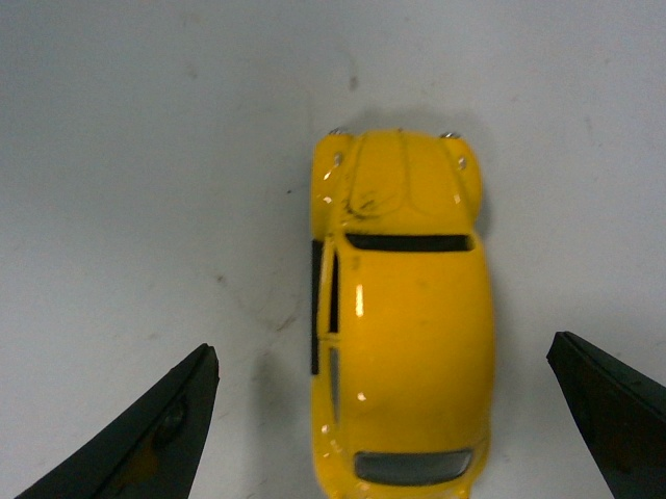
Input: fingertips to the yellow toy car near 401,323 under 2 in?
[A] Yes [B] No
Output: A
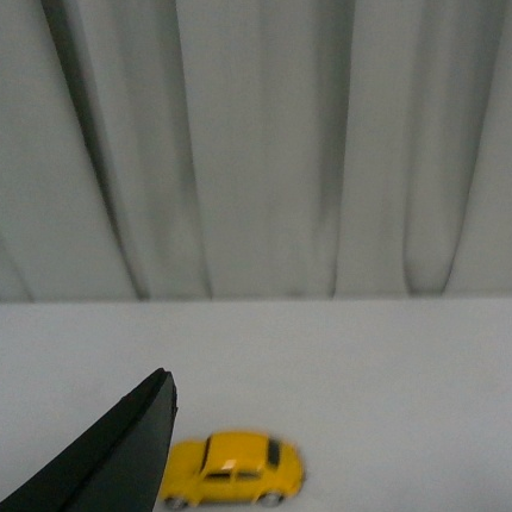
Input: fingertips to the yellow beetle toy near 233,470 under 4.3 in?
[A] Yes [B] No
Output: B
